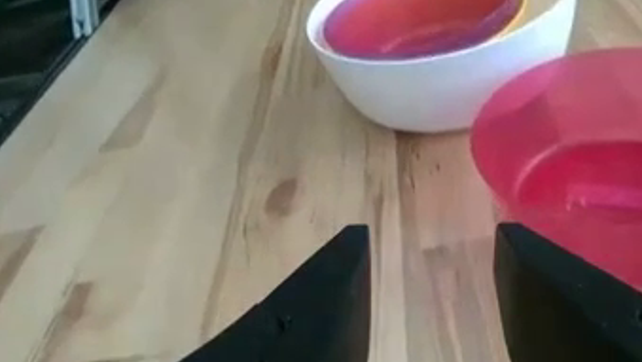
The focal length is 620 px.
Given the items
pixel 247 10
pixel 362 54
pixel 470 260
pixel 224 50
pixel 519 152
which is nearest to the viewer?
pixel 470 260

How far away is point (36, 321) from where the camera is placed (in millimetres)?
323

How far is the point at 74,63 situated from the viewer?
600mm

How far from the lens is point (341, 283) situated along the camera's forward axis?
80mm

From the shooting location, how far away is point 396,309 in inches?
10.10

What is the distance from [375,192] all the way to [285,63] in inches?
7.36

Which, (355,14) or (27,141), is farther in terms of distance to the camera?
(27,141)

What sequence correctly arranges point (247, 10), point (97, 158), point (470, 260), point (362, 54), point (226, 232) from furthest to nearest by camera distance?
1. point (247, 10)
2. point (97, 158)
3. point (362, 54)
4. point (226, 232)
5. point (470, 260)

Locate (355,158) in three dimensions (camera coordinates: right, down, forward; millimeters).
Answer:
(20, -13, 347)

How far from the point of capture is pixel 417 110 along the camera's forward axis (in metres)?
0.322

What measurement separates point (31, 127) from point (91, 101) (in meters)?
0.050

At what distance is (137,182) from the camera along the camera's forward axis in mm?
398

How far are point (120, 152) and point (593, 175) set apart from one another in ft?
1.010

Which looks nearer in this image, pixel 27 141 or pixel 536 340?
pixel 536 340

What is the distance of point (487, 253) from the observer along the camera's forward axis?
26.4 centimetres

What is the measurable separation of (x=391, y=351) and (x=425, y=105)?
0.132 m

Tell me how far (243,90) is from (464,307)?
0.266 m

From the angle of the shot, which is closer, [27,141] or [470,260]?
[470,260]

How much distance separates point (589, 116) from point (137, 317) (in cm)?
23.6

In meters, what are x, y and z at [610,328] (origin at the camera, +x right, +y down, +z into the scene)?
(0.031, 0.016, 0.065)

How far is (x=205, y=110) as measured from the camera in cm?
44.6

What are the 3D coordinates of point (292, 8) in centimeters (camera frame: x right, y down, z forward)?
(-2.5, -15.6, 55.3)

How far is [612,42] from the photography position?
0.357 meters
